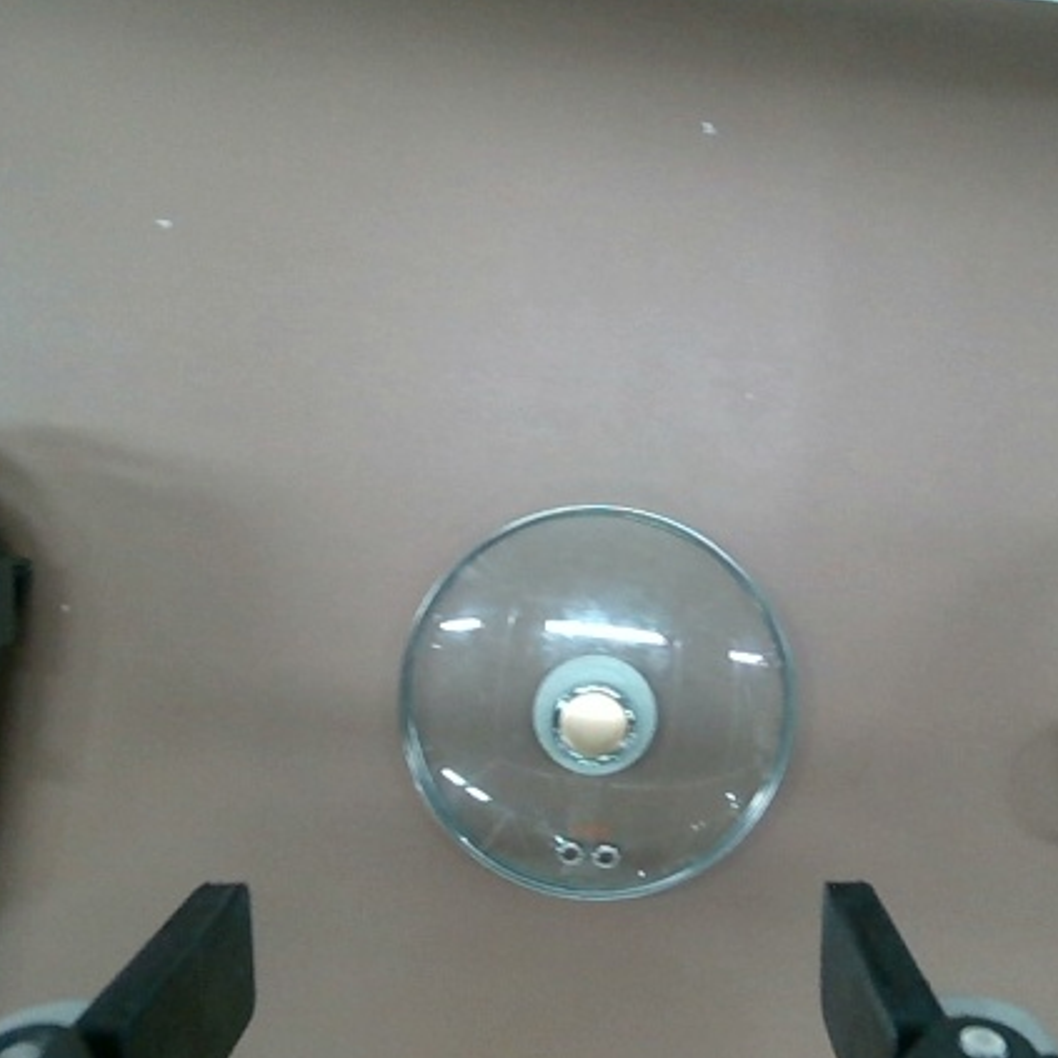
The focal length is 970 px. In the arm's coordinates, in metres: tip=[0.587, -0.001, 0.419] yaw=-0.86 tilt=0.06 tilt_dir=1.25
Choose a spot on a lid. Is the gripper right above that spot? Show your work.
Lid: pixel (601, 671)
Where the gripper would land: (605, 613)
Gap right in the picture ≈ -0.002 m
Gap up in the picture ≈ -0.034 m
Picture right, in the arm's axes = (cos(yaw), sin(yaw)) = (cos(-0.86), sin(-0.86)) = (0.652, -0.758)
Picture up, in the arm's axes = (-sin(yaw), cos(yaw)) = (0.758, 0.652)
Move = gap right × picture right + gap up × picture up = -0.002 × (0.652, -0.758) + (-0.034) × (0.758, 0.652) = (-0.027, -0.021) m
New position = tip + move = (0.587, -0.001) + (-0.027, -0.021) = (0.560, -0.022) m
Length of the move = √((-0.027)² + (-0.021)²) = 0.034 m
Lined up (within 0.02 m)? 0.034 ≥ 0.02, so no
